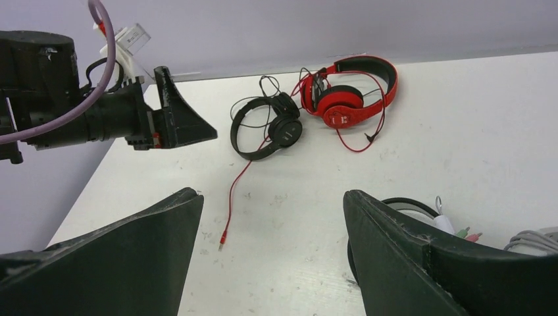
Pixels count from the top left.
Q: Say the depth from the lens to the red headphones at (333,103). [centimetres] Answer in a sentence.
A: The depth at the red headphones at (333,103) is 53.1 cm.
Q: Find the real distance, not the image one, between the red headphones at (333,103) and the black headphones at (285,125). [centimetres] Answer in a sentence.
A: The estimated distance from the black headphones at (285,125) to the red headphones at (333,103) is 10.1 cm.
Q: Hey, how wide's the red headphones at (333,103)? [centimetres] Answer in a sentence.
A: The span of the red headphones at (333,103) from edge to edge is 19.5 cm.
